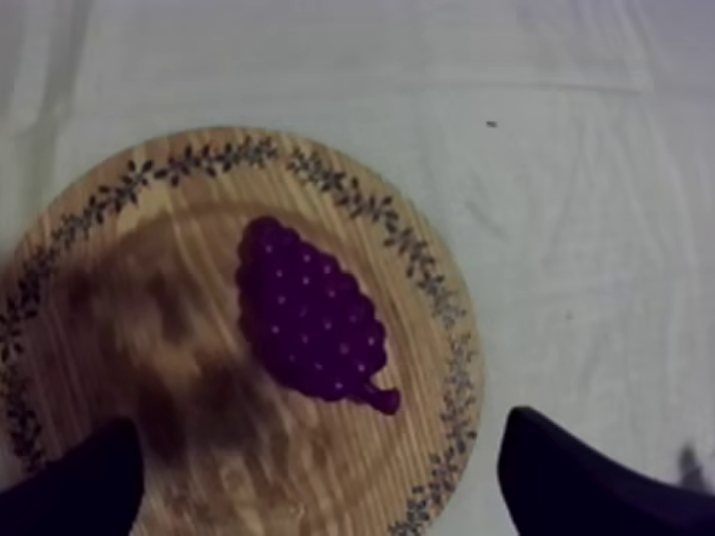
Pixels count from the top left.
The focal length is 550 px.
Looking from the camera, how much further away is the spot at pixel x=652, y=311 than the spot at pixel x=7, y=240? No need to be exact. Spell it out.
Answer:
one hundred eleven millimetres
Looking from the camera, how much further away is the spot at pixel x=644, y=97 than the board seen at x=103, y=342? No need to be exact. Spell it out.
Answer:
one hundred forty-five millimetres
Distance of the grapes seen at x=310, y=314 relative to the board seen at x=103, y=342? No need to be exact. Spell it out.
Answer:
one hundred forty-one millimetres
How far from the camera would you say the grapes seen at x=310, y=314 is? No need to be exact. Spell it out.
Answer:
three hundred seventy millimetres
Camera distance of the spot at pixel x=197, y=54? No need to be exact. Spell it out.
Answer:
three hundred eighty-seven millimetres
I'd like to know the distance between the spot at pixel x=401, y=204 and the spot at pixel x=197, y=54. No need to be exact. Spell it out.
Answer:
one hundred ninety-two millimetres
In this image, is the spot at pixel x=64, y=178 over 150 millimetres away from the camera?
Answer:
yes
